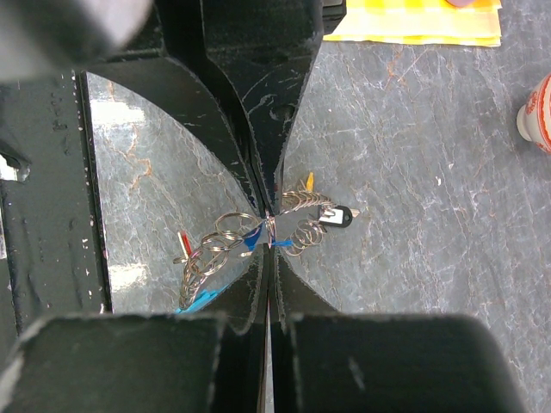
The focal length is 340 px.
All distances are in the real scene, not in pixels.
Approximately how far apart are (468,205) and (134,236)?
0.367 meters

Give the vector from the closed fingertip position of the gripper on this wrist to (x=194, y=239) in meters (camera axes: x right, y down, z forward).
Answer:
(-0.068, 0.008, 0.146)

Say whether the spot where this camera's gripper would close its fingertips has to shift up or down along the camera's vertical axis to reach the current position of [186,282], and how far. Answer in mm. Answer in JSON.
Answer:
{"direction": "down", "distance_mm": 44}

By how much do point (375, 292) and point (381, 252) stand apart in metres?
0.043

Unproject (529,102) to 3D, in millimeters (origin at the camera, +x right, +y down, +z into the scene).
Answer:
(300, -122, 390)

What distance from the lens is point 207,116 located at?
0.328ft

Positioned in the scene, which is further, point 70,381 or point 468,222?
point 468,222

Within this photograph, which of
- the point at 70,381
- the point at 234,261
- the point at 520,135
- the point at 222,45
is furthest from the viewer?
the point at 520,135

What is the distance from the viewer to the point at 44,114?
0.258 metres

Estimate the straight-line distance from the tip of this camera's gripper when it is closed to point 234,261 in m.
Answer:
0.161

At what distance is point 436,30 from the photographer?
376 millimetres

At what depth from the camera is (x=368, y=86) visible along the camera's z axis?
35.3cm

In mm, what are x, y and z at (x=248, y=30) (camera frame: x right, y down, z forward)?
(-5, -32, 60)

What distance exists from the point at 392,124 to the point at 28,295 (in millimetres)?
367

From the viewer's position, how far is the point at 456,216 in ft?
1.279

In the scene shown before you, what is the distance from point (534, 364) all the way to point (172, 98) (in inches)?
21.57

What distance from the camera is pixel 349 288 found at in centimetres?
34.4

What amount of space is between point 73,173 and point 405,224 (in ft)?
1.055

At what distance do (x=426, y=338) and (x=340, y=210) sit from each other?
0.307 meters

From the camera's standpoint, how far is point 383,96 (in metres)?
0.359

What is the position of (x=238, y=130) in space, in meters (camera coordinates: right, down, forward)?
(-0.011, -0.025, 0.110)

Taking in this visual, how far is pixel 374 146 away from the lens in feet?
1.163

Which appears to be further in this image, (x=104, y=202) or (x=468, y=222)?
(x=468, y=222)

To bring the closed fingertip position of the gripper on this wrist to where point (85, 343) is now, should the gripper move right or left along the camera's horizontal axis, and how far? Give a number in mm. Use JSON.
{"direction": "left", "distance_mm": 17}

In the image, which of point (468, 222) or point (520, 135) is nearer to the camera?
point (468, 222)

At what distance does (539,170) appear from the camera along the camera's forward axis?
43.5cm

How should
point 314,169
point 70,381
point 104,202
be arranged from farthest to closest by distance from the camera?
point 314,169 → point 104,202 → point 70,381
